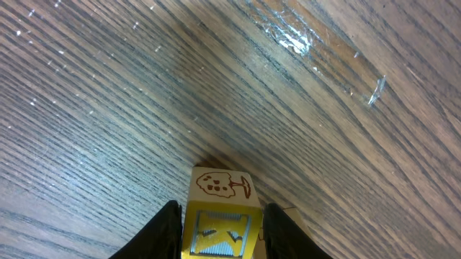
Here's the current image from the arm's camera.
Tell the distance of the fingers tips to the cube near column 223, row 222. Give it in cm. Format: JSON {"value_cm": 0.6}
